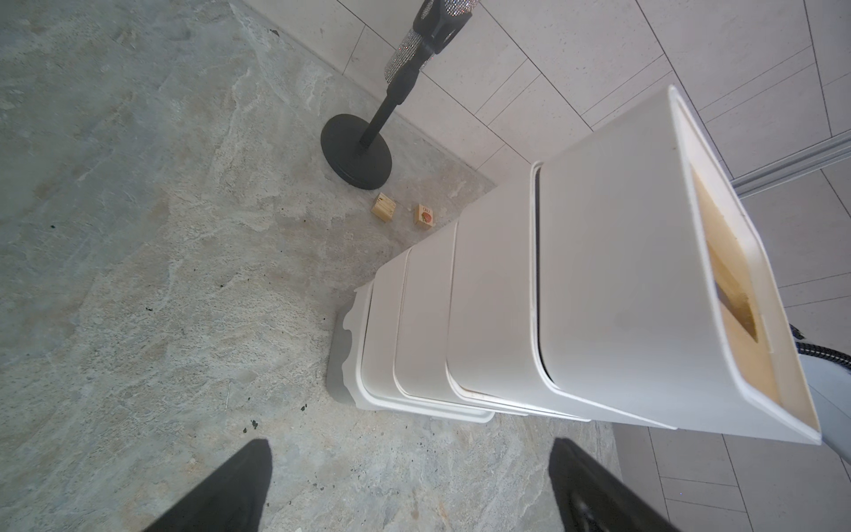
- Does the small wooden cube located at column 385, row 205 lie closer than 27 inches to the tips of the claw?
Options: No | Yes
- Yes
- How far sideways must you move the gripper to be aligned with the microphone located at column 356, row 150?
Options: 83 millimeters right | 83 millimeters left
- 83 millimeters left
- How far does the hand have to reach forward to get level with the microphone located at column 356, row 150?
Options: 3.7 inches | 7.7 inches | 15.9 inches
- 15.9 inches
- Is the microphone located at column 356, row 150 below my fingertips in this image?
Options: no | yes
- no
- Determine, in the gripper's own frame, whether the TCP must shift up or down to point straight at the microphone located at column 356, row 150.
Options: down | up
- up
